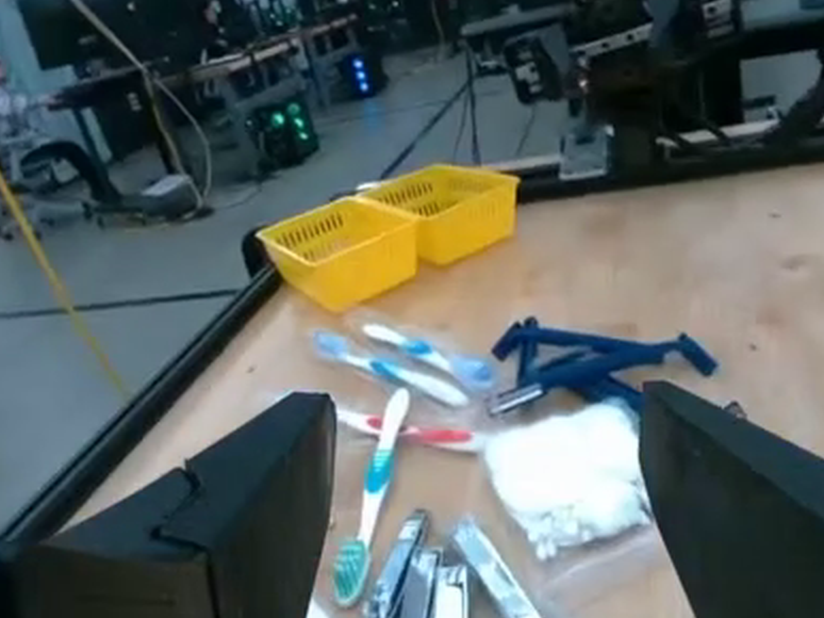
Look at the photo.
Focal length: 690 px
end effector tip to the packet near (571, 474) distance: 25cm
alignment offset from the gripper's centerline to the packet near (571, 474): 6cm right, then 15cm down
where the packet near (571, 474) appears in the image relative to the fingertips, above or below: below
